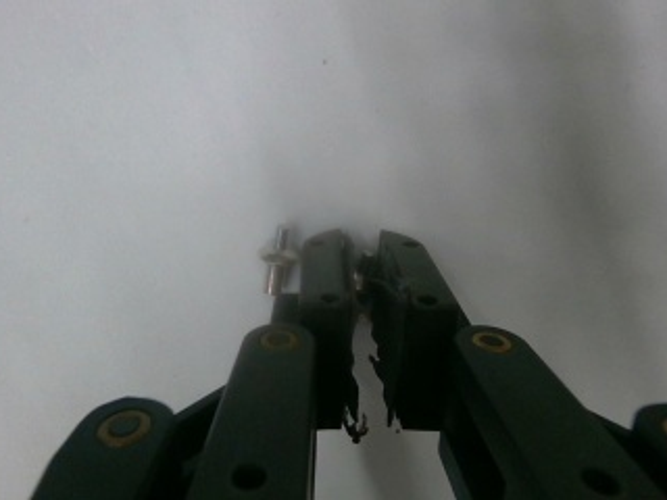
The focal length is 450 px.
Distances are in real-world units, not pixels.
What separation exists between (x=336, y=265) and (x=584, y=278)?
0.229 ft

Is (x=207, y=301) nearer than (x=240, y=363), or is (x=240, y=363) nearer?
(x=240, y=363)

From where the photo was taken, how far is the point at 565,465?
0.159 ft

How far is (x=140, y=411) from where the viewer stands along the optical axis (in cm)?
6.0

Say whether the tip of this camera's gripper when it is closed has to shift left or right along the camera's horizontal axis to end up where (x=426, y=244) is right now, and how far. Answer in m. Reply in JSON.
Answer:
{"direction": "right", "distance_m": 0.019}

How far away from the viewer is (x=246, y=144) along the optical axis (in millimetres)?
106

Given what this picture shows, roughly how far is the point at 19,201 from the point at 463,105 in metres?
0.109

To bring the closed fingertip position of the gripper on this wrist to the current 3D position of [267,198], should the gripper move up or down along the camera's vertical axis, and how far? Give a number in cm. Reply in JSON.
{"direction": "up", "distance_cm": 1.9}

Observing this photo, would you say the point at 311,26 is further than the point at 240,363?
Yes

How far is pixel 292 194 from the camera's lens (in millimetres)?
109

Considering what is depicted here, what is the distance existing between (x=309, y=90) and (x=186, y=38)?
0.030m

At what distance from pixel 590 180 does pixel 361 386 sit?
0.243 ft

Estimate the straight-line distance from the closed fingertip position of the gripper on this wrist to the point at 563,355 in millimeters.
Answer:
59

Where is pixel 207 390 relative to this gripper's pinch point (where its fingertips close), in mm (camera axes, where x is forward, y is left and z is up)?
(3, 37, -30)

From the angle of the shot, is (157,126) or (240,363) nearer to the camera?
(240,363)

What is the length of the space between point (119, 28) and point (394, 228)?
3.11 inches

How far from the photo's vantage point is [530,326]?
117mm

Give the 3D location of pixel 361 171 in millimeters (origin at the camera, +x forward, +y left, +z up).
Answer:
(109, -7, 19)

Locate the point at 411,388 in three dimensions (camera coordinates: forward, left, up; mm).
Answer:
(76, -13, -23)

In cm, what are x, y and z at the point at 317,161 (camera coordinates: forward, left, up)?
(10.8, 0.4, 2.1)

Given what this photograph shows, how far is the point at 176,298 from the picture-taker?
0.366 ft

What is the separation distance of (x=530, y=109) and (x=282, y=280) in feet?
0.235

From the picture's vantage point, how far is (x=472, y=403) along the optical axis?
0.063m

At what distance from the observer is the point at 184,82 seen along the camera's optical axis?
4.07 inches

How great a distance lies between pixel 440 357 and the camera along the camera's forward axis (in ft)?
0.243
